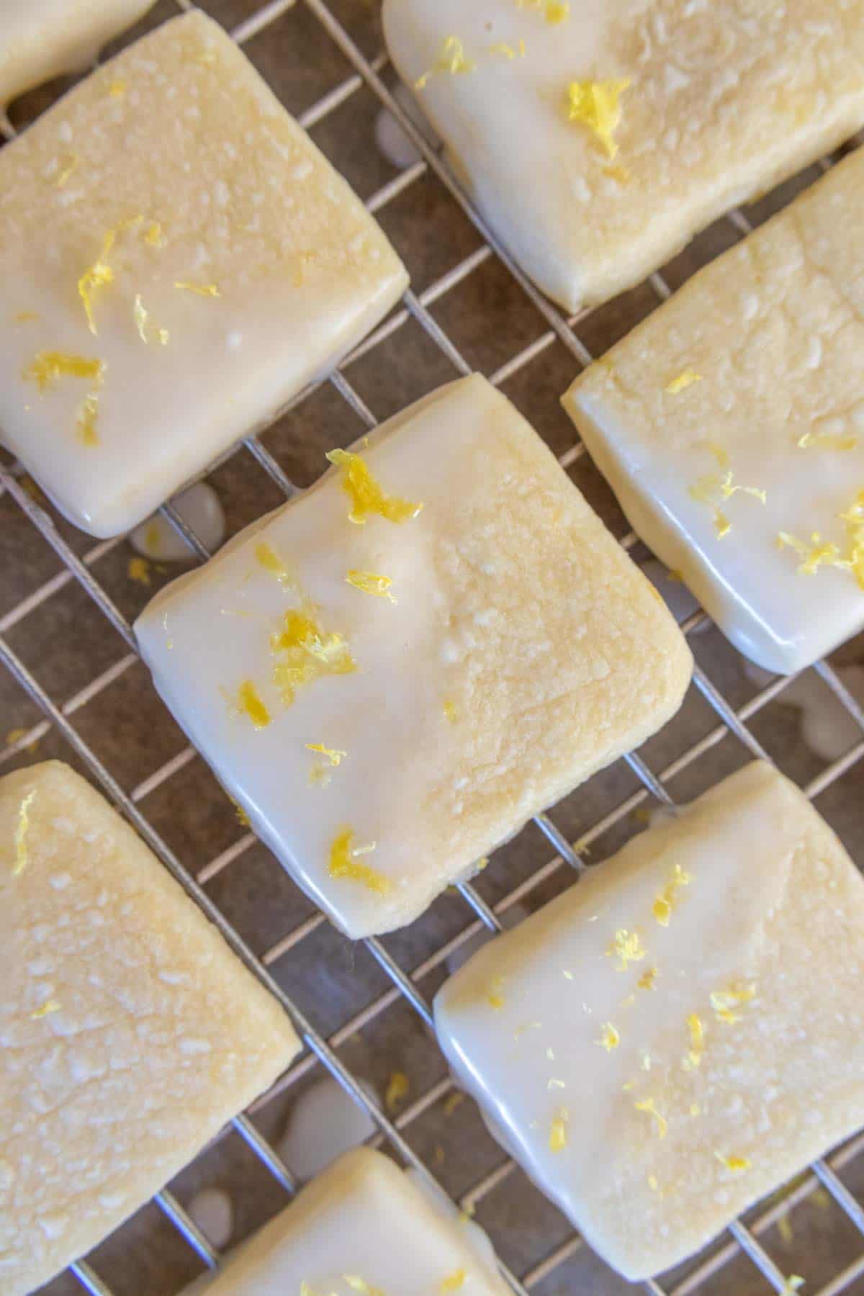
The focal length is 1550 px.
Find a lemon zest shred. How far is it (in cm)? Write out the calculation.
Position in the image: (368, 492)
Endpoints: (328, 453), (406, 521)
Size in pixels = sqrt((406 - 328)^2 + (521 - 453)^2) = 103 px
Physical size: about 1.1 cm
Depth = focal length * physical size / size in pixels = 1550 * 1.1 / 103 = 16.6 cm
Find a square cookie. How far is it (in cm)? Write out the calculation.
Position in the image: (415, 656)
Endpoints: (244, 808), (586, 505)
Size in pixels = sqrt((586 - 244)^2 + (808 - 505)^2) = 457 px
Physical size: about 5.1 cm
Depth = focal length * physical size / size in pixels = 1550 * 5.1 / 457 = 17.3 cm
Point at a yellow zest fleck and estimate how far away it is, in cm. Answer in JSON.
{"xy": [306, 654], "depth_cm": 17.2}
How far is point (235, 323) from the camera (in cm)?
17.2
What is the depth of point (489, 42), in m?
0.17
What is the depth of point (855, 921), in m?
0.18
